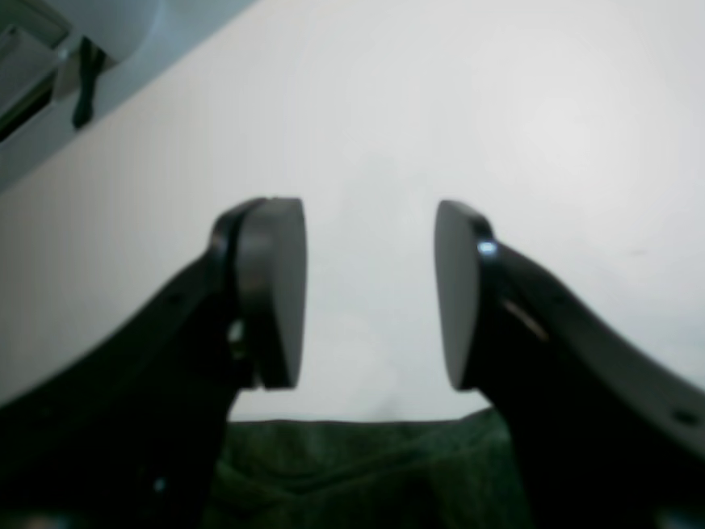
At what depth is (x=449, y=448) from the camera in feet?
0.514

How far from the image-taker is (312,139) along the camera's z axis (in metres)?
0.272

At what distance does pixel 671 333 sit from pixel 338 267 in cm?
14.3

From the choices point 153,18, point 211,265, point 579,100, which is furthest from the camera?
point 153,18

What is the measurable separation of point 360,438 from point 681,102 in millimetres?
187

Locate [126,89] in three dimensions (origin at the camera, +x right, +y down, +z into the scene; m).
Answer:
(-0.214, -0.167, 0.428)

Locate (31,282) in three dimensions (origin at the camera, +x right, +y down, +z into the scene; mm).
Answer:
(-276, 15, 391)

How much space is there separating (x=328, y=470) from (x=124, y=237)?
248 mm

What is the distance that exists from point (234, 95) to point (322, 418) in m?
0.247

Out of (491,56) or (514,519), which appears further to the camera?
(491,56)

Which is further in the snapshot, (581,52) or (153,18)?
(153,18)

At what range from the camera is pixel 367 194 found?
23.5 centimetres

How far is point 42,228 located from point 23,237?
0.103ft

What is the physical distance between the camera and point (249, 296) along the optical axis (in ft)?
0.261

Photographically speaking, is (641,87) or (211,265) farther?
(641,87)

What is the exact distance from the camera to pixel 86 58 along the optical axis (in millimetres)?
464

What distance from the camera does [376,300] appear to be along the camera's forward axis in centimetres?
21.0

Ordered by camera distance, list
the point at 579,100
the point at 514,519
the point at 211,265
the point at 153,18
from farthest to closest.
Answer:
the point at 153,18 → the point at 579,100 → the point at 514,519 → the point at 211,265

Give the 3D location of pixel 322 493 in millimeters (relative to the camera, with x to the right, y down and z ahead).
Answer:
(-12, 91, 177)

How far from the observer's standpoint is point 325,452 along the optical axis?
0.190 metres

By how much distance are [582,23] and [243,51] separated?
0.246 metres

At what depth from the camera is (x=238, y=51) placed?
0.351 m

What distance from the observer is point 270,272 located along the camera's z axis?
0.264 ft
